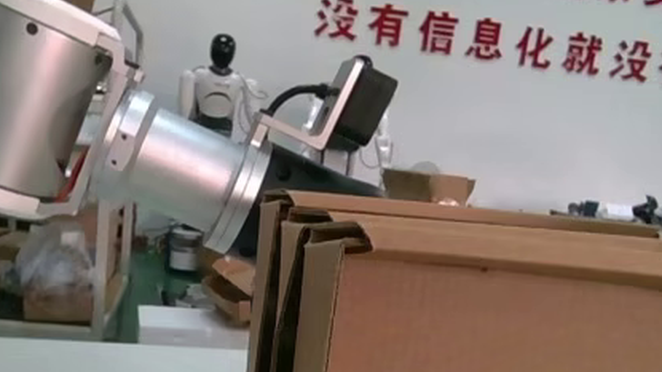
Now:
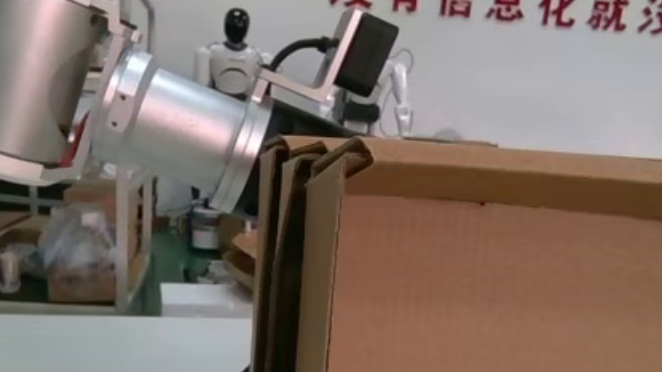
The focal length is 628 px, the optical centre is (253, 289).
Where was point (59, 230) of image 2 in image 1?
[38, 248]
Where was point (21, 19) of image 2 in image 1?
[26, 56]
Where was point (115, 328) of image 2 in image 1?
[95, 355]
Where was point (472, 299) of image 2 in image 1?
[476, 367]
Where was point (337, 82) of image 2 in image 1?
[336, 130]
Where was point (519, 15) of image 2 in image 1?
[497, 54]
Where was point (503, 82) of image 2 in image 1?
[480, 118]
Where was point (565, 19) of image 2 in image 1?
[541, 61]
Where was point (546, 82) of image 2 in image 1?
[522, 120]
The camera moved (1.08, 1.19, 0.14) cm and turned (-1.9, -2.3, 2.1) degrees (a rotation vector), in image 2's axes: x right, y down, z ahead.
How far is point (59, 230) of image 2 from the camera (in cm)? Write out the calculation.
Same point in image 1: (38, 248)
Lens distortion: small
With the camera's turn undone = (38, 248) rotated by (1.9, 2.3, -2.1) degrees = (64, 235)
Parallax in x = 64 - 59 = 5 px, too small to triangulate
Depth ≈ 170.9 cm
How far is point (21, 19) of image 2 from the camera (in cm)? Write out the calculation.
Same point in image 1: (26, 56)
Lens distortion: small
With the camera's turn undone = (26, 56) rotated by (1.9, 2.3, -2.1) degrees = (43, 44)
Parallax in y = 44 - 19 = 25 px
Pixels from centre = 44 - 289 = -245 px
Depth = (focal length * move down - pixels from centre * move ahead) / parallax = (628 * 1.19 - (-245) * 0.14) / 25 = (747.32 - (-34.3)) / 25 = 781.62 / 25 = 31.3 cm
